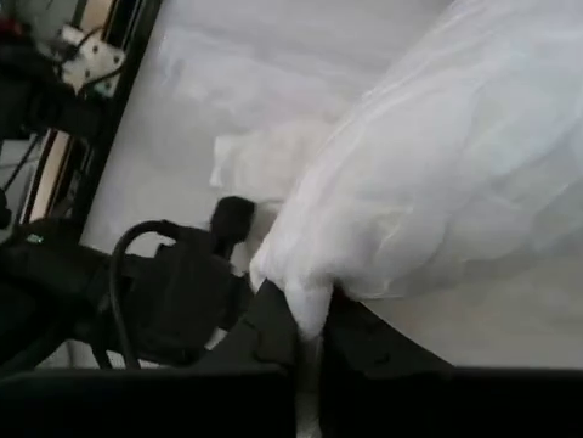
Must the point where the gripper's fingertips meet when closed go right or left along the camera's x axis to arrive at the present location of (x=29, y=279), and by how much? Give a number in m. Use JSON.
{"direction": "left", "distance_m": 0.149}

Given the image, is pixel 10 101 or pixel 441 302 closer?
pixel 441 302

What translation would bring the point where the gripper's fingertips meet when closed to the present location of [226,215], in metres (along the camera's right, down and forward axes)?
(-0.048, -0.021, 0.158)

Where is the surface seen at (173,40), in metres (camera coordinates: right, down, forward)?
(-0.122, -0.182, 0.391)

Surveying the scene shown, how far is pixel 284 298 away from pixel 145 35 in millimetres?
427

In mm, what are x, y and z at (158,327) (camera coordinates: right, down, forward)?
(-71, 58, 203)

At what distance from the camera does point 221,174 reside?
0.340 metres

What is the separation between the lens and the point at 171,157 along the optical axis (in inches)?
14.92

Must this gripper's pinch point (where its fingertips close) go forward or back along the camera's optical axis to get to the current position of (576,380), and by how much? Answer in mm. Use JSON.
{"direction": "back", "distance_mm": 74}

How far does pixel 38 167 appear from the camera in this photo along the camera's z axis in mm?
454

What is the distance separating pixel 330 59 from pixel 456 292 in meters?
0.183

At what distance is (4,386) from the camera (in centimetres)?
3.2

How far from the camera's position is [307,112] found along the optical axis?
0.297 meters

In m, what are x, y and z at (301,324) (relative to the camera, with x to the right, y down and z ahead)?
(0.002, 0.021, 0.077)

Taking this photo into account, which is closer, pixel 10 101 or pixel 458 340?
pixel 458 340

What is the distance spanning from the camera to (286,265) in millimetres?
97

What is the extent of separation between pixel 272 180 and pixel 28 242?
173 mm

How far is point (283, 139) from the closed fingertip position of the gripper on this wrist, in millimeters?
214

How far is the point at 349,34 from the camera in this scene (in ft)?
0.930

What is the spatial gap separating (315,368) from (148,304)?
15.0 cm

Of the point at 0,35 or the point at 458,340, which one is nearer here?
the point at 458,340

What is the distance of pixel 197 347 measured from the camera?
209 mm

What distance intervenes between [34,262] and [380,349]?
217 mm

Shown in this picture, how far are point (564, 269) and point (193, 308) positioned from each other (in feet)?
0.628

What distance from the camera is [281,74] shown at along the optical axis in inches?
12.32
